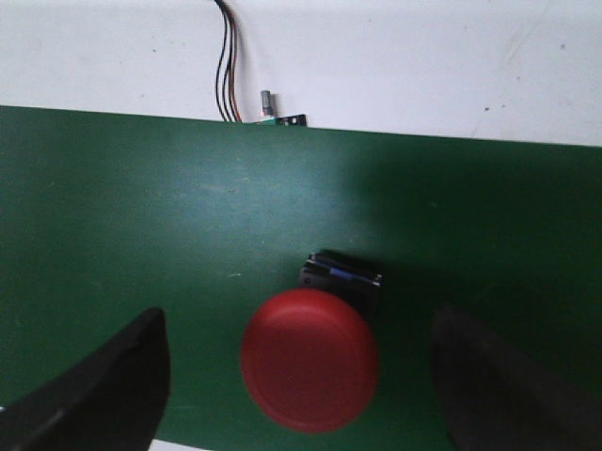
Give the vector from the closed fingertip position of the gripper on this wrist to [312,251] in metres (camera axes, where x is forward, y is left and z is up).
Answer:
(0.083, -0.003, 0.016)

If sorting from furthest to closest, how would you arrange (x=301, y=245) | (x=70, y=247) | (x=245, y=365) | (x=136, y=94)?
(x=136, y=94), (x=70, y=247), (x=301, y=245), (x=245, y=365)

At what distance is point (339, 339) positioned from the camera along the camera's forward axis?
130 millimetres

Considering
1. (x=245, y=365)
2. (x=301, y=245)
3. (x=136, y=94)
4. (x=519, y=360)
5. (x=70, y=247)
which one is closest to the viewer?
(x=519, y=360)

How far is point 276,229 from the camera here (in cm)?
20.2

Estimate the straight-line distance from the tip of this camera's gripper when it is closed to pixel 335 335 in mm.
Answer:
16

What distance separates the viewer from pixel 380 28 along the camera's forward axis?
0.853 feet

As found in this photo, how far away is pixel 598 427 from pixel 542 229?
13.1 cm

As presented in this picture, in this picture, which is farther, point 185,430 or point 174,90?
point 174,90

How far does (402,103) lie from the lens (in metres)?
0.257

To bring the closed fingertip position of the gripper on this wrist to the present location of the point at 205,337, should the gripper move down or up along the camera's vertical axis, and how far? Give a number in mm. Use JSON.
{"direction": "down", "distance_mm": 24}

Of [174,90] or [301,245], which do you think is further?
[174,90]

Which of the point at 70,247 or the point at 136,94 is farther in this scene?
the point at 136,94

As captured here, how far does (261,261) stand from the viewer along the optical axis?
0.204 m

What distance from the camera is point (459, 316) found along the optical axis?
104 mm

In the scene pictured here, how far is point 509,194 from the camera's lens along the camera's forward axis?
7.23 inches

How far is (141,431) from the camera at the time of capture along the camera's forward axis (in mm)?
96

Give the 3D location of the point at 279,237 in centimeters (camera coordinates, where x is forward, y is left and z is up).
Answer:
(20.2, 0.8, -1.0)

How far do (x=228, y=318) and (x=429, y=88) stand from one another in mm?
161

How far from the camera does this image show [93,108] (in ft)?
0.954

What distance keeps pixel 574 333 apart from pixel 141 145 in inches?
7.77

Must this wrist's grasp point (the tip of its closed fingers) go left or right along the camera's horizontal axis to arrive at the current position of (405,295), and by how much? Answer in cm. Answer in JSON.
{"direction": "right", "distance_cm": 4.2}

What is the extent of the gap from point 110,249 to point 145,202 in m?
0.028

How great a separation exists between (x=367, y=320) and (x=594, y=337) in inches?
3.39

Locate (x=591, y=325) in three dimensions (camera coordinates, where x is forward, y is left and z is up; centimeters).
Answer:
(18.0, -11.3, -4.3)

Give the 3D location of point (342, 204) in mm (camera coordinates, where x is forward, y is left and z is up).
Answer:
(196, -19, 4)

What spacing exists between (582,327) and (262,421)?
13.7 centimetres
